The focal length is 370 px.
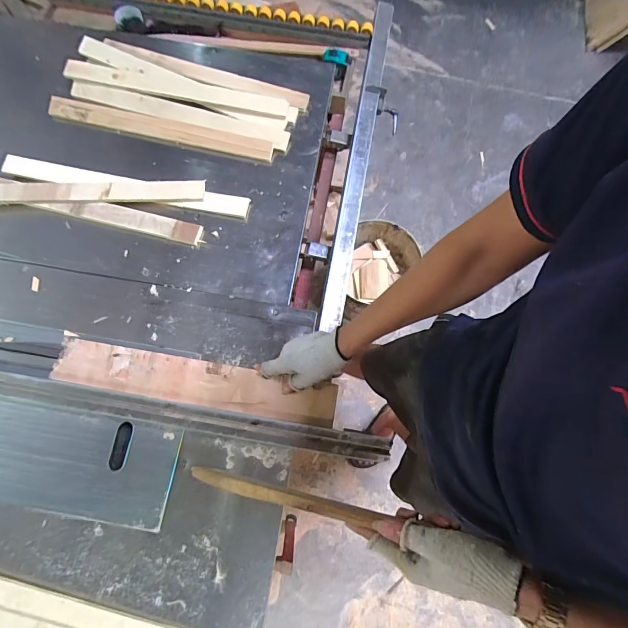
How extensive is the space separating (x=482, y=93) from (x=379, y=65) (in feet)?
3.292

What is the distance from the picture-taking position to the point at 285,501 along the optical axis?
17.10 inches

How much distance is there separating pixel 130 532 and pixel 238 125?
30.13 inches

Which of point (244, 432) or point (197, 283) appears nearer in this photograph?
point (244, 432)

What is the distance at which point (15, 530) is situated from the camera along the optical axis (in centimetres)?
57.7

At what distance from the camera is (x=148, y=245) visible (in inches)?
27.85

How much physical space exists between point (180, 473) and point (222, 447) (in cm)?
7.8

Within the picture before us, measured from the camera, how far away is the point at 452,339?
0.533 meters

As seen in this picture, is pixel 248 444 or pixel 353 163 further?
pixel 353 163

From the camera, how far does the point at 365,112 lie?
0.789 m

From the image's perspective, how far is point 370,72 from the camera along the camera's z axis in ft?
2.697

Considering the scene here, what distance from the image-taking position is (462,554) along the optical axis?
1.162 ft

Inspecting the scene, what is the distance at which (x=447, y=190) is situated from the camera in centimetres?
150.6

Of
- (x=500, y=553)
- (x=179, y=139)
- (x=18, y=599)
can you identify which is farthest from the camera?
(x=179, y=139)

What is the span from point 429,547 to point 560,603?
0.114 m

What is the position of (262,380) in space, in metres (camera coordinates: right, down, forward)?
(-0.090, 0.115, 0.641)

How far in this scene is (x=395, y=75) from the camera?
1.588 meters

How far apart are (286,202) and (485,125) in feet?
4.041

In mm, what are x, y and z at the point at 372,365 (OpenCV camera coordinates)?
(136, 120, 855)

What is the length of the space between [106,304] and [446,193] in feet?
4.346

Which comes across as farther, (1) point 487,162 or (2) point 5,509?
(1) point 487,162

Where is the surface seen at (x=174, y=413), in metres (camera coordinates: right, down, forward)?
(-0.226, 0.161, 0.598)

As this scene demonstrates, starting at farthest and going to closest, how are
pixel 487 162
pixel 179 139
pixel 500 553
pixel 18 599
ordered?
pixel 487 162 → pixel 179 139 → pixel 18 599 → pixel 500 553
